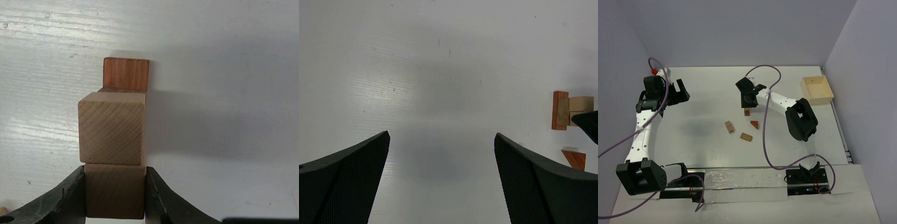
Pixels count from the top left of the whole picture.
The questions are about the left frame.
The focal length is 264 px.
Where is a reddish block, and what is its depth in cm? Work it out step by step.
Pixel: (126, 72)
Edges: (103, 73), (148, 77)
Size in pixels = √((148 - 103)² + (77 - 73)²) = 45 px
Physical size ≈ 3.0 cm
Depth = focal length × physical size / size in pixels = 264 × 3.0 / 45 = 17.6 cm
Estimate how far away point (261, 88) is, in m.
0.180
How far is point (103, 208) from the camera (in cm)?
13.5
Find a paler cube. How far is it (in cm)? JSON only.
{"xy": [112, 129], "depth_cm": 12.1}
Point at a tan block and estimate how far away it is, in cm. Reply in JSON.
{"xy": [114, 192], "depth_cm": 13.2}
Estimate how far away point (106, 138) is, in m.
0.123
